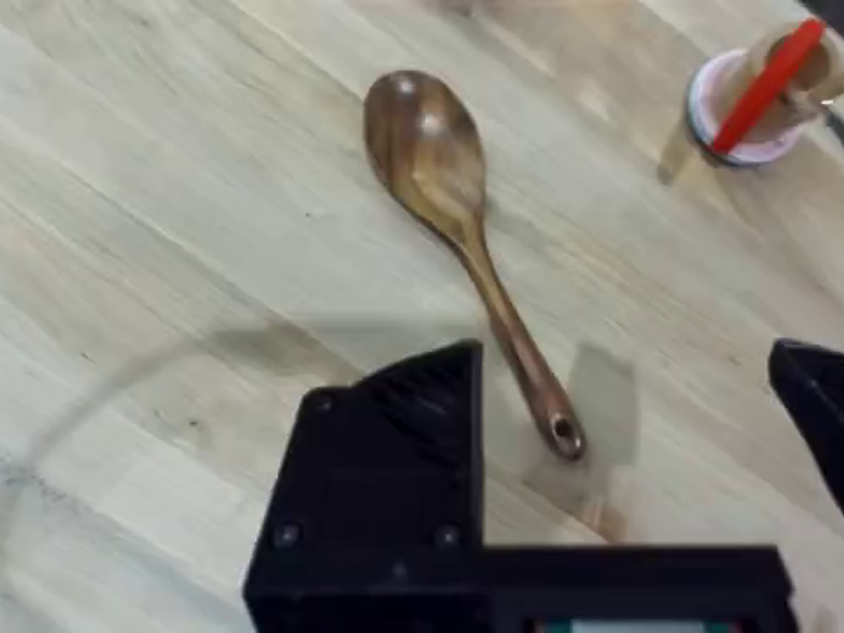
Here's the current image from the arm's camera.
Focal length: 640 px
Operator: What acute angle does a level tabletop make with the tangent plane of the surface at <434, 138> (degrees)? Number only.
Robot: 13
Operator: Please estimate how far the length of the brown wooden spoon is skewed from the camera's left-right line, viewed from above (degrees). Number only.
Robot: 71
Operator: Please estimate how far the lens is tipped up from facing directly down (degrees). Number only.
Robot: 11
